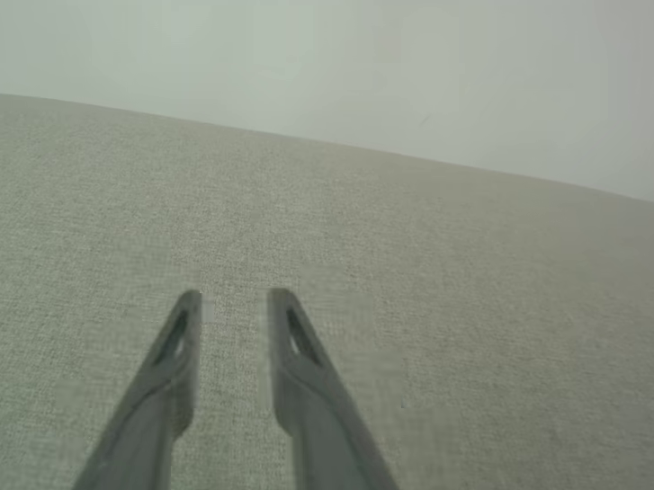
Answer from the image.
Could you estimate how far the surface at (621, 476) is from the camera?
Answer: 20.5 cm
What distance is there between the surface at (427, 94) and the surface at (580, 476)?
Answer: 53.9 cm
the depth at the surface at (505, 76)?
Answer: 64.8 cm
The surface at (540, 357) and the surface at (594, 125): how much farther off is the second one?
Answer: 45.1 cm
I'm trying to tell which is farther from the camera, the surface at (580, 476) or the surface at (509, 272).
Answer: the surface at (509, 272)
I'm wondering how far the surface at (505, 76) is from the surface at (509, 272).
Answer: 42.9 cm
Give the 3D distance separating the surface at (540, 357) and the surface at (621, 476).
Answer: 6.2 cm
